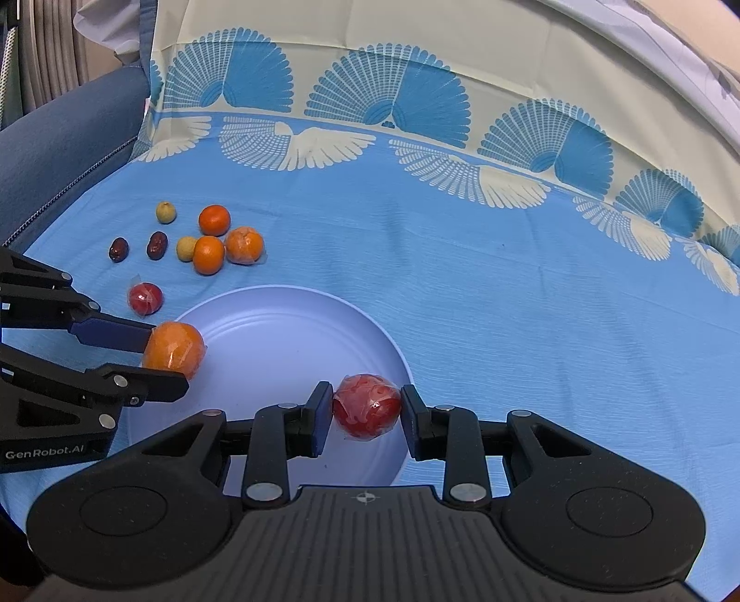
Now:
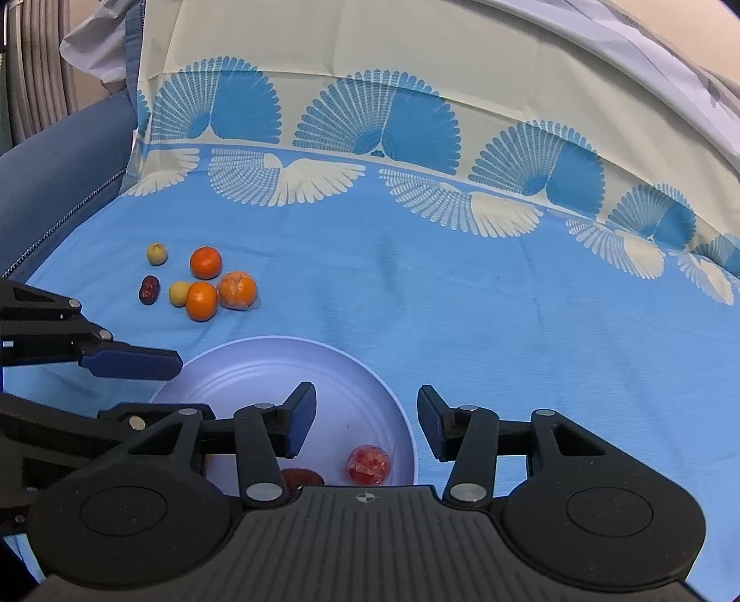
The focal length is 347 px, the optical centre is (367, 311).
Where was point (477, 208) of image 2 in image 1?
[484, 180]
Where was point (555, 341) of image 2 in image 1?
[559, 308]
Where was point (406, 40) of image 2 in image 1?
[419, 16]
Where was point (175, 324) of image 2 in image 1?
[180, 278]
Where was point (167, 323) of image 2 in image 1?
[173, 277]
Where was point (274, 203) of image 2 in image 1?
[284, 168]
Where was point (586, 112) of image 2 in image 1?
[596, 94]
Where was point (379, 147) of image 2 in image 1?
[390, 118]
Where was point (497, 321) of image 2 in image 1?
[501, 285]
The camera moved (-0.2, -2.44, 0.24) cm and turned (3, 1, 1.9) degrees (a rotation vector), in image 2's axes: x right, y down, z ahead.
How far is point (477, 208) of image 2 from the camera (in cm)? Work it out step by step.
Match in image 1: (484, 180)
Lens distortion: too large to triangulate
Depth by eye ≈ 50.4 cm
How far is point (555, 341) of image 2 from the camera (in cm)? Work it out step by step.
Match in image 1: (559, 308)
Lens distortion: too large to triangulate
Depth by eye ≈ 33.0 cm
